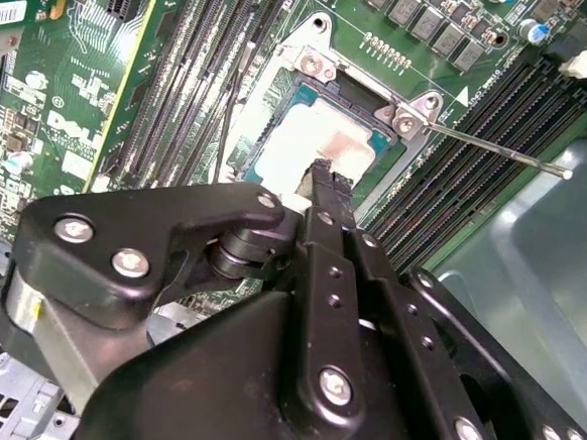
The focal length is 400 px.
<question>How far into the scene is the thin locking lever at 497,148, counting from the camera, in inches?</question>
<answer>5.0</answer>
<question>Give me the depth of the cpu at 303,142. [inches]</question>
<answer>6.8</answer>
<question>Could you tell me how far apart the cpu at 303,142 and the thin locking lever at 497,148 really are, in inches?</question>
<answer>3.0</answer>
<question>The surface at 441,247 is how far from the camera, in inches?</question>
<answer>8.1</answer>
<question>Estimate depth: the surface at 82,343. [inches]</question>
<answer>2.5</answer>
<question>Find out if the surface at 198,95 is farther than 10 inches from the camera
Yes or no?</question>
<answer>no</answer>
